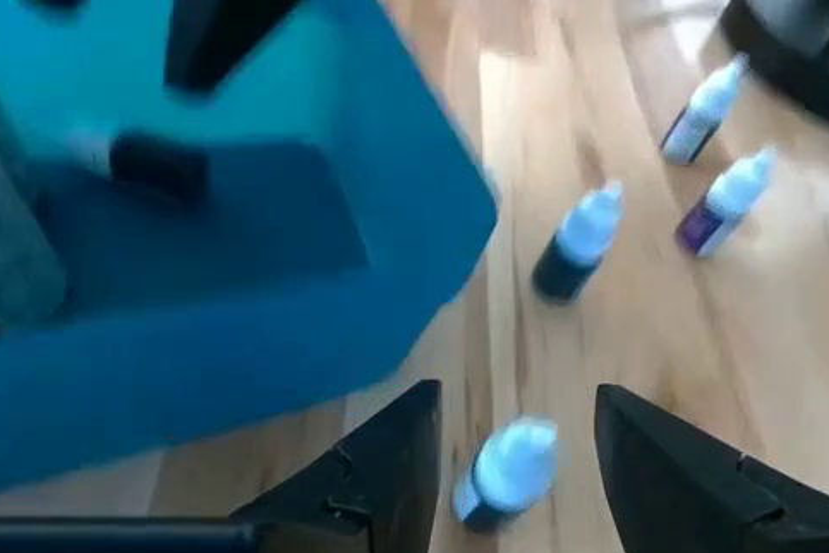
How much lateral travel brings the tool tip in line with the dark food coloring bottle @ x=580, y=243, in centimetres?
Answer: About 2.2 centimetres right, I think.
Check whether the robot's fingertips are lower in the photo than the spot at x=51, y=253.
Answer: Yes.
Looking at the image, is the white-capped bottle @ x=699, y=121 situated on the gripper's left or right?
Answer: Pretty sure it's right.
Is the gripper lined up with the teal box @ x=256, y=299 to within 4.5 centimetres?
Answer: No
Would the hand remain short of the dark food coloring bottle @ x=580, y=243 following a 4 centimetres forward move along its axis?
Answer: Yes
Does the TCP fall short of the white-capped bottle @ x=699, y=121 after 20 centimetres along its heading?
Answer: No
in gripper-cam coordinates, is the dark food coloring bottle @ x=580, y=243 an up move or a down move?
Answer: It has to go up to point at the dark food coloring bottle @ x=580, y=243.
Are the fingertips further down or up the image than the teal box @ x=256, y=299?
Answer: The fingertips are further down in the image.
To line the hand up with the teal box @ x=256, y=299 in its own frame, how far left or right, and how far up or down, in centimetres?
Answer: The sideways and vertical offset from the gripper's axis to the teal box @ x=256, y=299 is 5.3 centimetres left and 2.1 centimetres up.
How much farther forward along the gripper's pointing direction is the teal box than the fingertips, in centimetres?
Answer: Approximately 0.5 centimetres.
